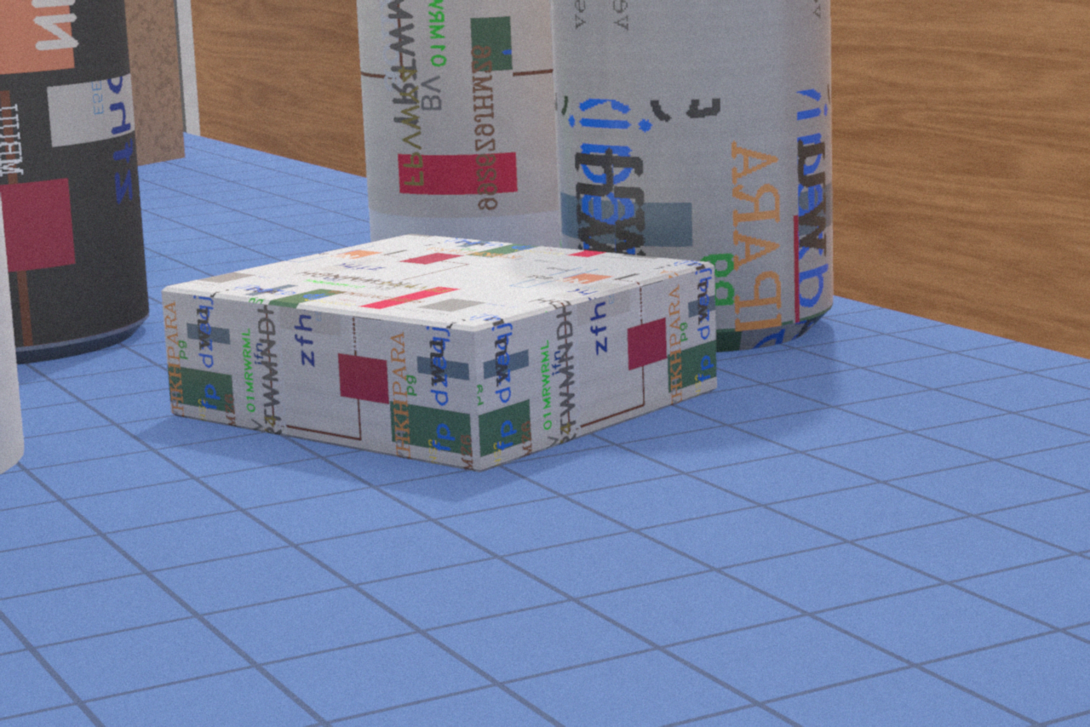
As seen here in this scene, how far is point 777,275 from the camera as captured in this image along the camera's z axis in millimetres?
490

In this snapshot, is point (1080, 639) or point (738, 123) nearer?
point (1080, 639)

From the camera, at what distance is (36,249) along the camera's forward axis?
0.505 meters

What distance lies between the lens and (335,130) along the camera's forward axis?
61.03 inches

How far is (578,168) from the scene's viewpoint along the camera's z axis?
1.625 feet

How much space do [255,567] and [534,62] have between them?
0.288m

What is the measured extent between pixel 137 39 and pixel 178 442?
0.484 meters

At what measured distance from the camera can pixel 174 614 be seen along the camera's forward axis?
32.9 centimetres

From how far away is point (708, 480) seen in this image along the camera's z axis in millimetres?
390

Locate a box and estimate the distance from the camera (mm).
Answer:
[442, 346], 400 mm

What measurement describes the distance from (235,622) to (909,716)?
0.105m

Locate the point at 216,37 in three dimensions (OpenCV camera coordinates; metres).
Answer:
(-0.268, -0.266, 1.751)

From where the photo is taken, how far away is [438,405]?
40.4 cm

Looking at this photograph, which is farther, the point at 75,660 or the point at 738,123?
the point at 738,123

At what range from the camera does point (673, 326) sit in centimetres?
44.3

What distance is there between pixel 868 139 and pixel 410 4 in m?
0.420

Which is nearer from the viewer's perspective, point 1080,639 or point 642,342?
point 1080,639

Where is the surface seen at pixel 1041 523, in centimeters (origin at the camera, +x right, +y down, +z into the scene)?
(8.2, 2.7, 35.6)
